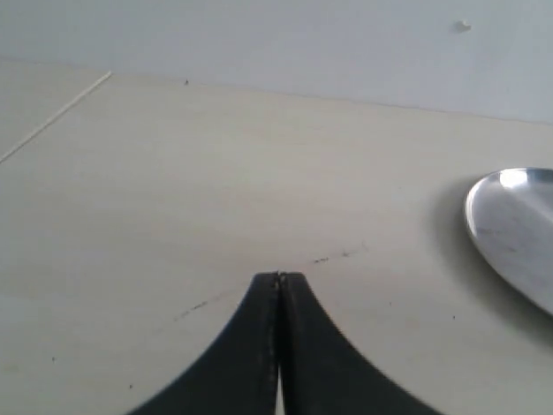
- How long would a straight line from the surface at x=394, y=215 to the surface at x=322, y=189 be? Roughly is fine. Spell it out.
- eight centimetres
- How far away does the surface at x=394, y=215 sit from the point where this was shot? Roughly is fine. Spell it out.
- forty-four centimetres
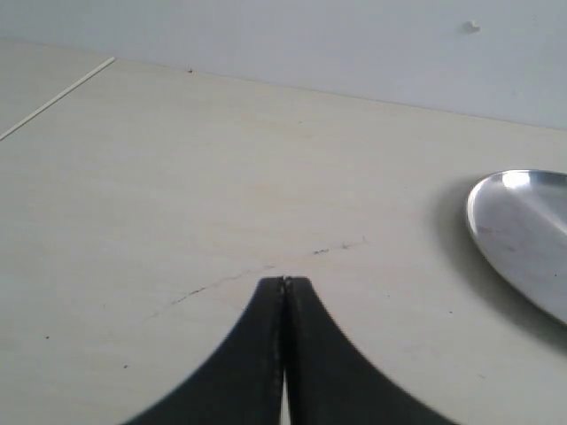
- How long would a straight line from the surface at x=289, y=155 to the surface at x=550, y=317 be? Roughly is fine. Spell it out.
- thirty centimetres
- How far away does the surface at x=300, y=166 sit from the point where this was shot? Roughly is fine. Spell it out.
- forty-nine centimetres
